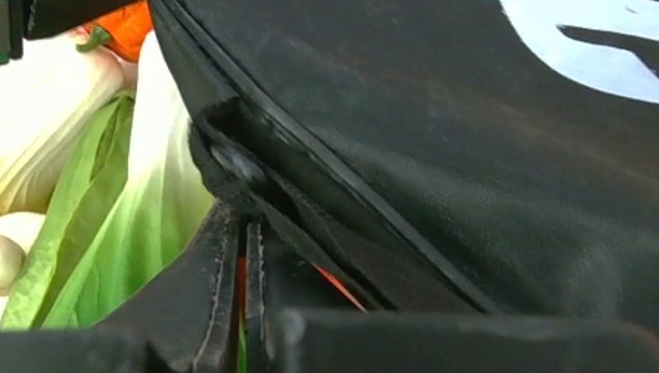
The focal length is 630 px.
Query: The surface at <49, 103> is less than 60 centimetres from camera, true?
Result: Yes.
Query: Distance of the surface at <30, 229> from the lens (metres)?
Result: 0.334 metres.
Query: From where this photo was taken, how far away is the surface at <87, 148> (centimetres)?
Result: 34.2 centimetres.
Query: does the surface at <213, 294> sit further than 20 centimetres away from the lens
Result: No.
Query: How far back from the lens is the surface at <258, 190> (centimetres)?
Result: 13.3 centimetres.
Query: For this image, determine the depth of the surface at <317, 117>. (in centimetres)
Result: 14.1 centimetres.
